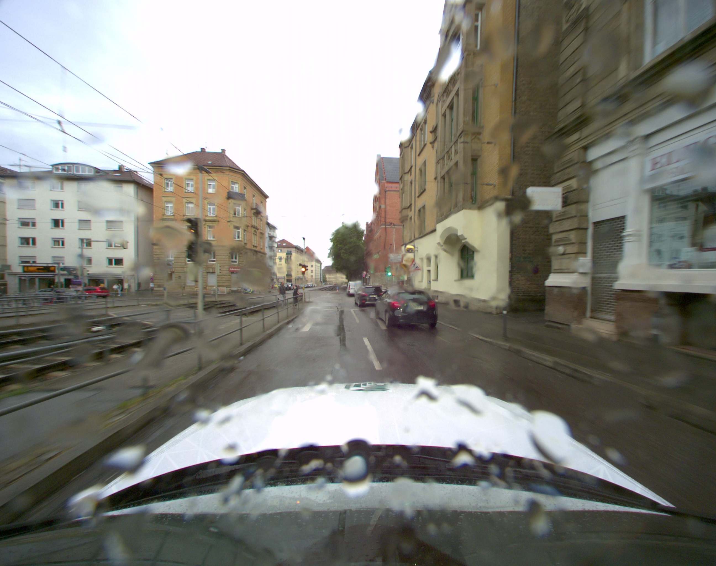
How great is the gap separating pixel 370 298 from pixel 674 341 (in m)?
13.6

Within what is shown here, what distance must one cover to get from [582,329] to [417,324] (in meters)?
4.31

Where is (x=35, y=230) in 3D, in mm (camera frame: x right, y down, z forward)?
(-48609, -7499, 39786)

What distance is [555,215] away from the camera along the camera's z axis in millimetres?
7685

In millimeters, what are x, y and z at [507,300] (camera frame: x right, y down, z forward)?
(5916, 778, 10950)

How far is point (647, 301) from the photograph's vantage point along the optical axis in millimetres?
5425

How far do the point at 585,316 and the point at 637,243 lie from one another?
2.10 m

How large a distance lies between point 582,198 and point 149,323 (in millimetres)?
15042

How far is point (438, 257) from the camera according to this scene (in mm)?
17691

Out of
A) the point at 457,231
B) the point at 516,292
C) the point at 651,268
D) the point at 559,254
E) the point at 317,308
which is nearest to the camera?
the point at 651,268

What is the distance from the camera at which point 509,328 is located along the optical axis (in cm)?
802

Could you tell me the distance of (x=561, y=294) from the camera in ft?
24.5

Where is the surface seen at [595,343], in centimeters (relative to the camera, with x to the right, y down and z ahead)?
(502, 132, 578)

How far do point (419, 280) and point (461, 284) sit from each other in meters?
8.00

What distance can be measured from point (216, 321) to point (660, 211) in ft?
46.3

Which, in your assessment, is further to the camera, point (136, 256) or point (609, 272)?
point (136, 256)

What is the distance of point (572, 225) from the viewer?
7.12 metres

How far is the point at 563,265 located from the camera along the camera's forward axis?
24.3 ft

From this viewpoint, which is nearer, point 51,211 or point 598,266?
point 598,266

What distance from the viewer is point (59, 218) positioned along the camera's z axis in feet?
131

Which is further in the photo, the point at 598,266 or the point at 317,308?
the point at 317,308

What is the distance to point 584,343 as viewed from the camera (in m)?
5.85

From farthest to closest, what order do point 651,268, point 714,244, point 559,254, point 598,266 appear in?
1. point 559,254
2. point 598,266
3. point 651,268
4. point 714,244
